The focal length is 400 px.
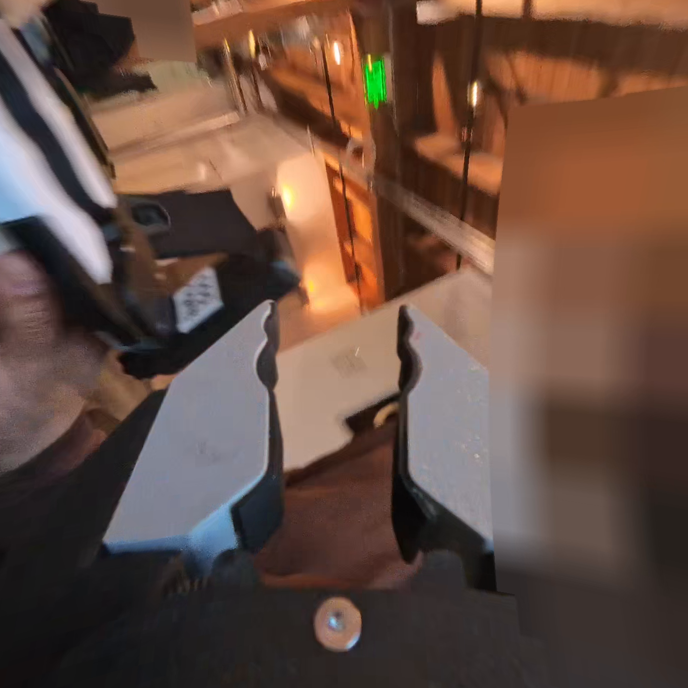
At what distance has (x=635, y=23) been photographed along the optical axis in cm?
224.2

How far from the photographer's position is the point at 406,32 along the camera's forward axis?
3.699 metres

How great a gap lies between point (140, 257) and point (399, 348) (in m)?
0.172

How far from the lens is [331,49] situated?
190.07 inches

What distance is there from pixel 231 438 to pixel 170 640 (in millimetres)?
36

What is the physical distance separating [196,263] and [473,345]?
2.559 metres

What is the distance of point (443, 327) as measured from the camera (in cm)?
369.1

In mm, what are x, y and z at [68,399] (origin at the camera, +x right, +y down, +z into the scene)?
(-142, 29, 206)

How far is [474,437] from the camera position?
0.082 m

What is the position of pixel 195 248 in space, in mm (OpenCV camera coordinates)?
(-372, -237, 1002)

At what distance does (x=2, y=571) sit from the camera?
6.4 cm

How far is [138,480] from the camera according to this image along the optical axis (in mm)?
72

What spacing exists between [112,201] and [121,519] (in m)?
0.198

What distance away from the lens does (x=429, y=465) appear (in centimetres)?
7.5

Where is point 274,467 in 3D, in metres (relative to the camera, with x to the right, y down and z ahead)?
(-0.013, 0.023, 0.074)

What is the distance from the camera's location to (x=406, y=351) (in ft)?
0.349

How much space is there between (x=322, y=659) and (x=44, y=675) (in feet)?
0.111

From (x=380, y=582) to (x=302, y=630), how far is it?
0.164m
